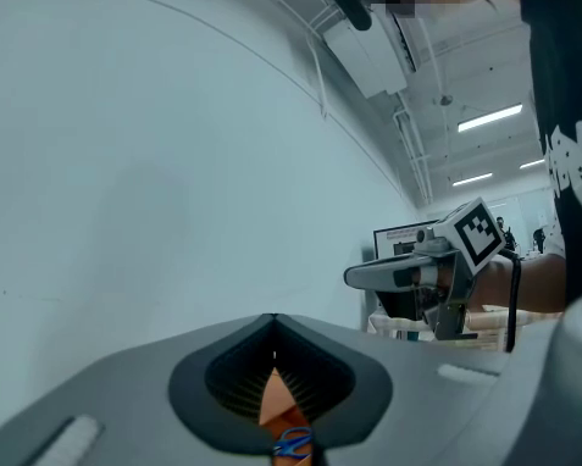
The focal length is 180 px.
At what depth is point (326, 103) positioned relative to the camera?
115.0cm

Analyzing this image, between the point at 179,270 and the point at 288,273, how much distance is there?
0.368 m

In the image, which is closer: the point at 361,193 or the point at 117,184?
the point at 117,184

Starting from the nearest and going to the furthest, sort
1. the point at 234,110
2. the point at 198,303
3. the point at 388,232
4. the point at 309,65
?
the point at 198,303 → the point at 234,110 → the point at 388,232 → the point at 309,65

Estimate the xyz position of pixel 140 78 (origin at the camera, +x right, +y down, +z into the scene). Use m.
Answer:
(-0.420, -0.443, 0.321)

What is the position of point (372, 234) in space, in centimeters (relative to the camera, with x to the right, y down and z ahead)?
(63.4, 1.8, 138.6)

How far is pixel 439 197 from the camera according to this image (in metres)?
4.521

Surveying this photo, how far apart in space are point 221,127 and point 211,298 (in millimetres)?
525

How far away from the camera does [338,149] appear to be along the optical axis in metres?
1.192

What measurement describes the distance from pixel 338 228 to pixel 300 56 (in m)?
1.396

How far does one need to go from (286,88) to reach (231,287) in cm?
103.6

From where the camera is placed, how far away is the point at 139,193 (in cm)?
33.2

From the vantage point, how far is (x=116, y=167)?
0.958ft

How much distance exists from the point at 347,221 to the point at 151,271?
0.987 meters

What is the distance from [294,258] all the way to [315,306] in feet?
0.766

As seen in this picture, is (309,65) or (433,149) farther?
(433,149)

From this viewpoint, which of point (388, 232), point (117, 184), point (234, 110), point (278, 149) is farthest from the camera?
point (388, 232)

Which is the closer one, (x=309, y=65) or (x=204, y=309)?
(x=204, y=309)

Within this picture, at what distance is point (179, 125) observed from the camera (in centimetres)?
41.6

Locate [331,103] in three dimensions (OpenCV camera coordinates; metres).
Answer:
(0.355, -1.068, 1.318)

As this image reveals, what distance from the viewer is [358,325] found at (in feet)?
3.314

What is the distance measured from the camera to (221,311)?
44.5 cm

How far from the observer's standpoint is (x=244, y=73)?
2.089 ft
